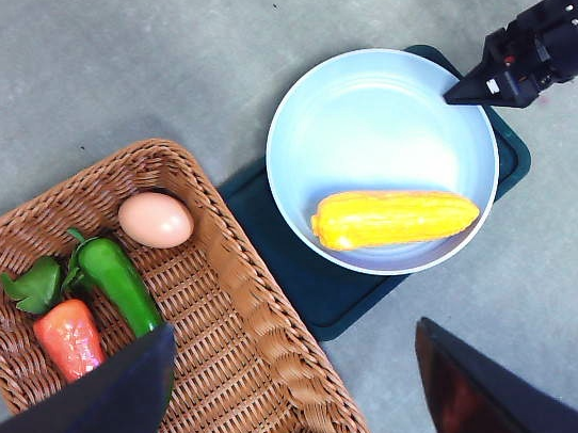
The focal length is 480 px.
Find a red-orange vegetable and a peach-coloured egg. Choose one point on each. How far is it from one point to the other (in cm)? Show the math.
Red-orange vegetable: pixel (70, 338), depth ~ 35.8 cm
Peach-coloured egg: pixel (156, 220), depth ~ 37.9 cm
Difference in the image plane ~ 10.4 cm
Depth difference = 37.9 - 35.8 = 2.1 cm
Total distance = sqrt(difference in the image plane**2 + depth difference**2) = sqrt(10.4**2 + 2.1**2) = 10.6 cm
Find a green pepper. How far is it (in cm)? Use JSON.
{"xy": [124, 286], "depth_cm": 37.4}
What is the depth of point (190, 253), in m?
0.413
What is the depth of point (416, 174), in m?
0.451
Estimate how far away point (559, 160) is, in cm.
46.3
